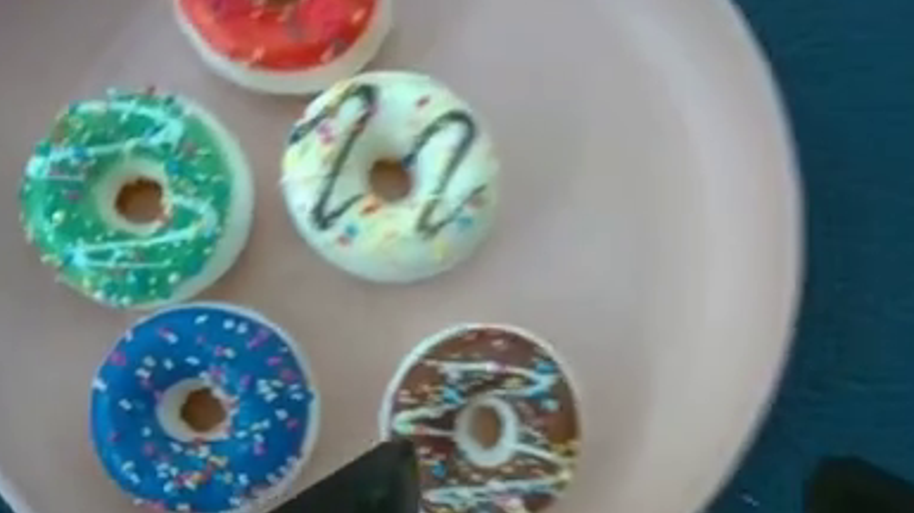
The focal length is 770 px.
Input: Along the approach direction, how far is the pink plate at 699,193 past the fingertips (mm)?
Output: roughly 97 millimeters
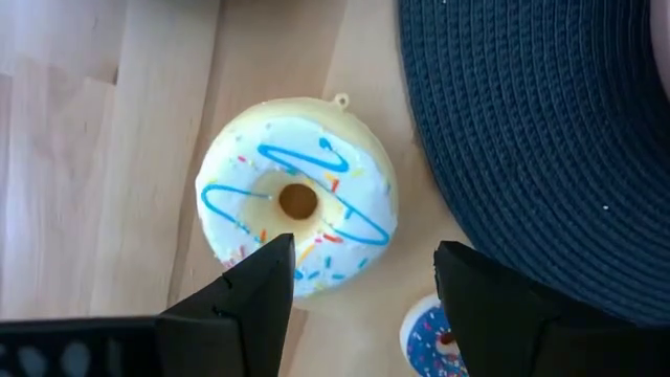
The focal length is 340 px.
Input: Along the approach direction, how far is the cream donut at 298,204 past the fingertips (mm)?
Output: roughly 41 millimeters
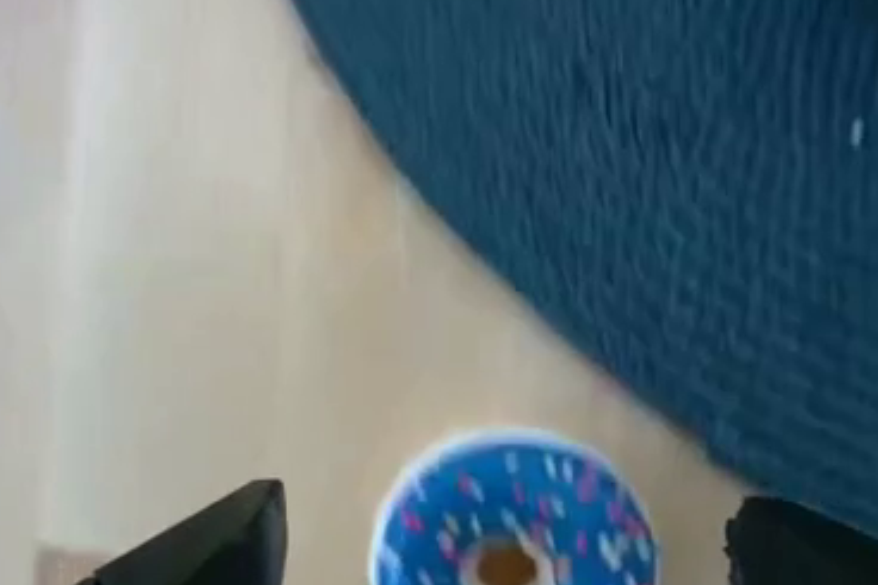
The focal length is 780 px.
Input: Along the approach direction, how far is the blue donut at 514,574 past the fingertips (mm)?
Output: roughly 15 millimeters
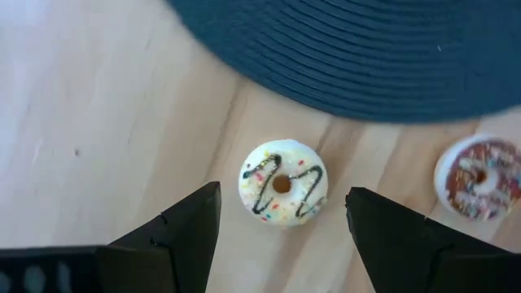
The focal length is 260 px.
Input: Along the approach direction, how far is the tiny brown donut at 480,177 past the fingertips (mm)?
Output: roughly 39 millimeters
